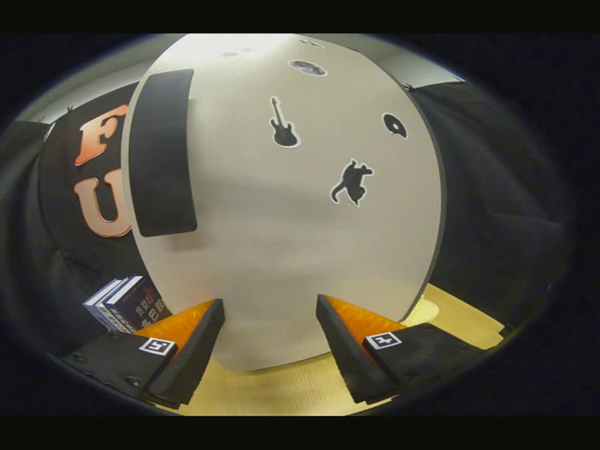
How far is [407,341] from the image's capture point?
75 millimetres

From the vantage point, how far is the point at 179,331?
0.294 ft

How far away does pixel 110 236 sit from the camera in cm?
58.9

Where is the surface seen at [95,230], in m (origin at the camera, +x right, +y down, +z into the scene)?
(-0.878, 0.017, 0.555)

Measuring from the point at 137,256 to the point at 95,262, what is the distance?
10.80 inches

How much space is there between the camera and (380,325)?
0.104 meters

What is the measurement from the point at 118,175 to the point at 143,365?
889 millimetres

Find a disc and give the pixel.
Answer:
(395, 125)

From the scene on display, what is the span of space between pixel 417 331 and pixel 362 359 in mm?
37

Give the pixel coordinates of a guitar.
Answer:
(285, 136)

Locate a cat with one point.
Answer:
(352, 182)

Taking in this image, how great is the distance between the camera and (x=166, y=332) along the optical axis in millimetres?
85

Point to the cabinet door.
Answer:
(286,250)

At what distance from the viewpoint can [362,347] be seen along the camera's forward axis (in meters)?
0.083

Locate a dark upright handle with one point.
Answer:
(161, 154)

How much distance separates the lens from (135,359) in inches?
1.80

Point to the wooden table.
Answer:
(286, 390)

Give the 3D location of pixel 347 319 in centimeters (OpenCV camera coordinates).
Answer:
(3.4, 7.0, 12.0)

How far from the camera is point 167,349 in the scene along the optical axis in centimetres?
6.2
